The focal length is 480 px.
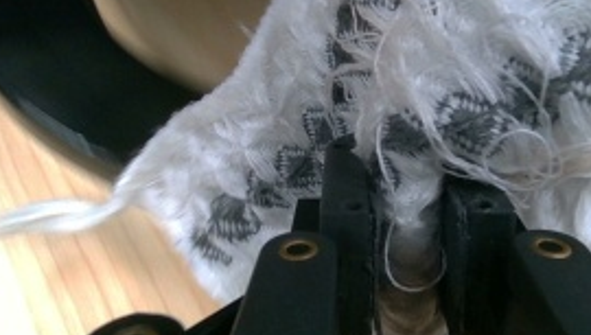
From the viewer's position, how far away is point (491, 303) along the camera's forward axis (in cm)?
7.4

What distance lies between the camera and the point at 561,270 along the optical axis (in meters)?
0.06

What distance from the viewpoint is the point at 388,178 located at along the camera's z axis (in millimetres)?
84

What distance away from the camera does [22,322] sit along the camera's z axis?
0.13 m

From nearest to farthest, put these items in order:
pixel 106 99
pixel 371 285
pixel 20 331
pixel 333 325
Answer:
pixel 333 325 < pixel 371 285 < pixel 20 331 < pixel 106 99

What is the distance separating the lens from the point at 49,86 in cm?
16.8

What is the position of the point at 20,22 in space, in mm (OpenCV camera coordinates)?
(-99, -53, 183)

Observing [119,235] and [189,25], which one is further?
[189,25]

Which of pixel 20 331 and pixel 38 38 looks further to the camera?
pixel 38 38

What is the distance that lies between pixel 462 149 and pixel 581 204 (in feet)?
0.10

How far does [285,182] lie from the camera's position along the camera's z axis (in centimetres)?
10.1

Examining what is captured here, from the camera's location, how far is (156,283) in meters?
0.14

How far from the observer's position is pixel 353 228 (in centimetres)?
7.5

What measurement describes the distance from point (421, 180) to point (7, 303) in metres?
0.11

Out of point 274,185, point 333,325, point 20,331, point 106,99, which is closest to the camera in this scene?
point 333,325

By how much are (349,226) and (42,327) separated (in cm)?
9.4

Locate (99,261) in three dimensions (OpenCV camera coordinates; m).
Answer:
(-0.053, 0.025, 0.139)

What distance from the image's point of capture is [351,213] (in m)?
0.07

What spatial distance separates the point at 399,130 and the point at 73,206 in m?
0.11

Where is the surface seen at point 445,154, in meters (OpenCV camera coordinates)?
(0.026, -0.002, 0.080)

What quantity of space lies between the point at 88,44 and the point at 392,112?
13.9cm
